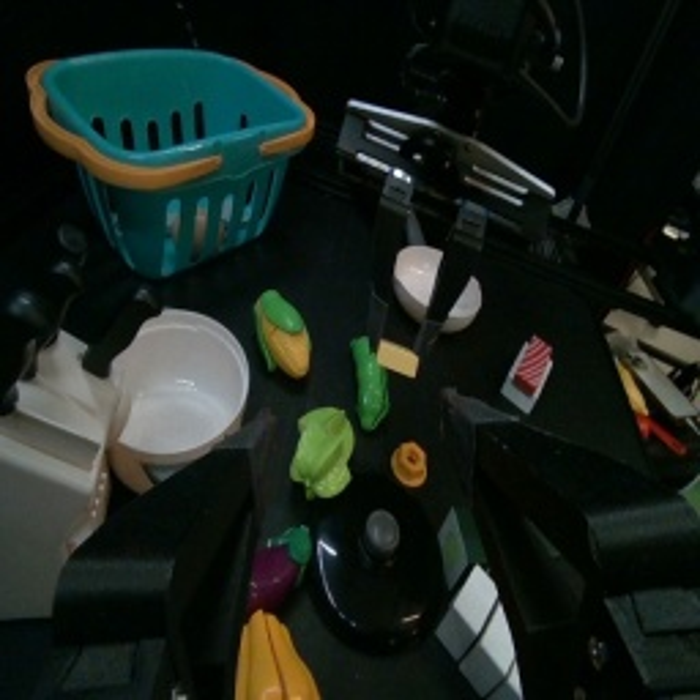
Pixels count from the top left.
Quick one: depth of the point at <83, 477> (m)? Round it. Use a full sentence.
The camera is separated from the point at <83, 477> by 0.22 m.

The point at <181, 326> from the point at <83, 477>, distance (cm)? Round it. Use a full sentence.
A straight line from the point at <181, 326> to the point at <83, 477> would be 19 cm long.

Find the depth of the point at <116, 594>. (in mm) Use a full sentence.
The camera is separated from the point at <116, 594> by 69 mm.

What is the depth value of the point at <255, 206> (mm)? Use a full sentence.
Measured from the camera, the point at <255, 206> is 516 mm away.

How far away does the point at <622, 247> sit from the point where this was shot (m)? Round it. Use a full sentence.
Along the camera's viewing axis, the point at <622, 247> is 0.75 m out.

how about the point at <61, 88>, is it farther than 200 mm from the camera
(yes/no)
Yes.

